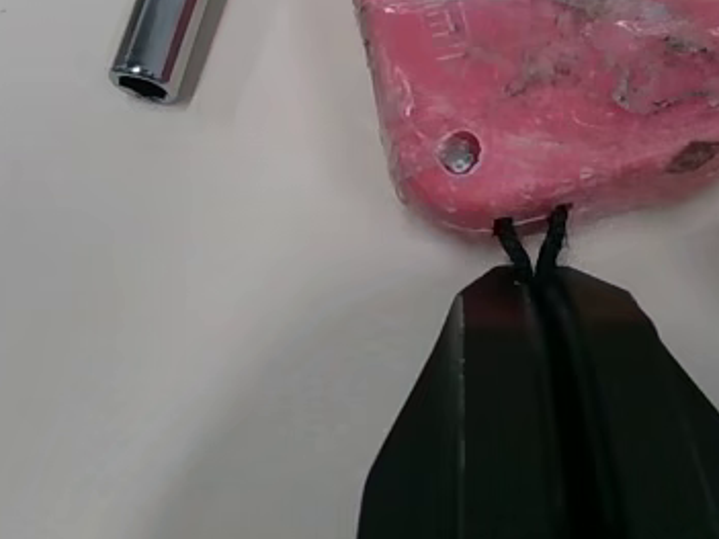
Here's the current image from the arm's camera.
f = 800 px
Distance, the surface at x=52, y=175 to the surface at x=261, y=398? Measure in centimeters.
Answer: Looks like 4.3 centimeters.
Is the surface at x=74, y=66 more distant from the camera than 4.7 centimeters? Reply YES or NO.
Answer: YES
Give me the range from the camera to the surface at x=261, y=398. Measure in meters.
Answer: The surface at x=261, y=398 sits about 0.099 meters away.
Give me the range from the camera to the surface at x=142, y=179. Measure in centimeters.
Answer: The surface at x=142, y=179 sits about 11.1 centimeters away.
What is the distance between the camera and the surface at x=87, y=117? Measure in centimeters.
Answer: Its depth is about 11.5 centimeters.
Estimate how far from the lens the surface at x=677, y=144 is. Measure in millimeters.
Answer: It's 85 millimeters away.
